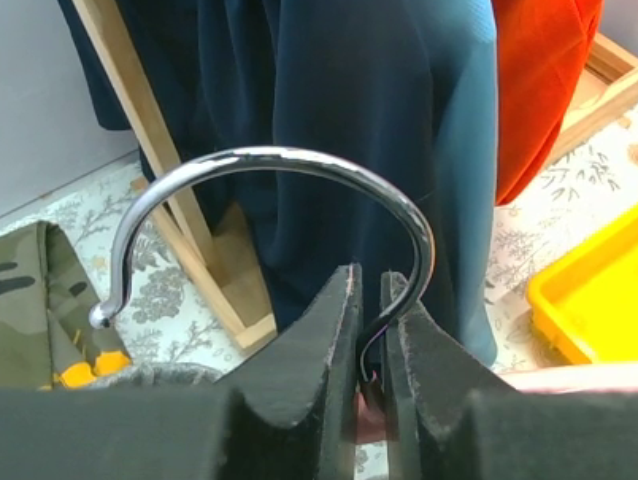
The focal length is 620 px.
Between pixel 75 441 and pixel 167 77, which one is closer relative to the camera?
pixel 75 441

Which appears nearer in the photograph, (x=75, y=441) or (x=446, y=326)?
(x=75, y=441)

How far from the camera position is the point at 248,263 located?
0.655 metres

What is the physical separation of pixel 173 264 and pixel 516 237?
1.192 ft

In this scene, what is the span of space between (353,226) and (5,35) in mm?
430

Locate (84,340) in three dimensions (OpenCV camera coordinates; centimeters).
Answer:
(-21.7, 9.4, 60.8)

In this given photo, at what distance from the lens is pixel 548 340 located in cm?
58.1

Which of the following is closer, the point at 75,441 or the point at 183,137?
the point at 75,441

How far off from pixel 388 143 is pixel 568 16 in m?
0.126

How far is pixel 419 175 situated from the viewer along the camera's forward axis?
1.041 feet

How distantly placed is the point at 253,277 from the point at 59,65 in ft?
0.977

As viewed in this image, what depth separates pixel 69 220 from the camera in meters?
0.720

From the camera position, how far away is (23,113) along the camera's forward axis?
67.6 cm

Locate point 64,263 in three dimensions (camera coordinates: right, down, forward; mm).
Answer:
(-265, 23, 679)

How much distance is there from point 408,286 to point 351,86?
0.581 ft

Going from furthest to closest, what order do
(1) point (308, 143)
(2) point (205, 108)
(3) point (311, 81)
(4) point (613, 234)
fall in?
(4) point (613, 234), (2) point (205, 108), (1) point (308, 143), (3) point (311, 81)

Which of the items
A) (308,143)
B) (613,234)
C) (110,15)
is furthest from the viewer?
(613,234)

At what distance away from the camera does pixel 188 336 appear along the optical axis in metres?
0.625

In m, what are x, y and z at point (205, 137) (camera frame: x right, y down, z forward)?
(-0.085, -0.078, 0.481)

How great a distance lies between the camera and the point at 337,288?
0.128m

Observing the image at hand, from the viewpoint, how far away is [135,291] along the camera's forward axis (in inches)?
25.98

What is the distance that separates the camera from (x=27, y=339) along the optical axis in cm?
60.7

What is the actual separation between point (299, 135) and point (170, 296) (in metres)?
0.369
